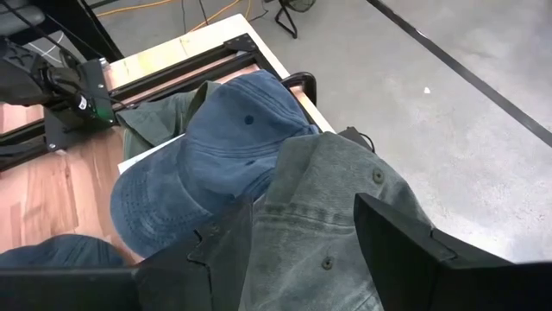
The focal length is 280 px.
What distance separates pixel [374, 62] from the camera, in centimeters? 177.1 centimeters.
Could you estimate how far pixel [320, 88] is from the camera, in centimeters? It's roughly 169.8 centimeters from the lens.
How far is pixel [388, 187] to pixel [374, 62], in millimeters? 1782 millimeters or so.
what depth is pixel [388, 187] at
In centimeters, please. 18.1 centimeters, roughly.
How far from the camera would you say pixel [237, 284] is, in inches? Approximately 3.2 inches.
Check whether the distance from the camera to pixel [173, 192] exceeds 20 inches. No.
